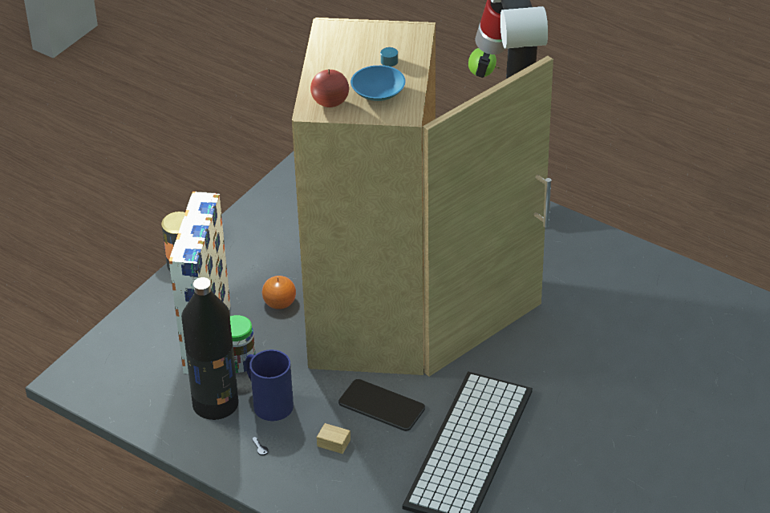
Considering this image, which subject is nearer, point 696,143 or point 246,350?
point 246,350

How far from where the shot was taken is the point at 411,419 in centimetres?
359.4

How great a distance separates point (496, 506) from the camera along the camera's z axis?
3.443 metres

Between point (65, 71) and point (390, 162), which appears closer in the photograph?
point (390, 162)

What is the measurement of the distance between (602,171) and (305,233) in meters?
2.012

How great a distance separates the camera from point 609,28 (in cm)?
583.6

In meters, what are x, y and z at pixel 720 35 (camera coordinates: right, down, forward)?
(1.016, -0.669, 5.797)

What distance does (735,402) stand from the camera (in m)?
3.621

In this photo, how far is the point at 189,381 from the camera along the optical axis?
358.7cm

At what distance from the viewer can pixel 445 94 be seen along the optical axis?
220.72 inches

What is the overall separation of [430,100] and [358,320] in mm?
438

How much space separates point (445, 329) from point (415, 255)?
0.715 feet

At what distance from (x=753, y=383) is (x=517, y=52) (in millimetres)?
776

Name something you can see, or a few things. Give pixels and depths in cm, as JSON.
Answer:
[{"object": "cylinder", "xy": [389, 56], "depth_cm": 340.3}, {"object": "keyboard", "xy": [468, 446], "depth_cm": 352.8}]

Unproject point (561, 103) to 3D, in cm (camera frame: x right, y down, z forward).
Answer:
(51.4, -44.6, 556.4)

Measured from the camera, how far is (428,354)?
3.645 metres

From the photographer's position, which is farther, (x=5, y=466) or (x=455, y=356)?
(x=5, y=466)

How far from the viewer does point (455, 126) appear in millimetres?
3329
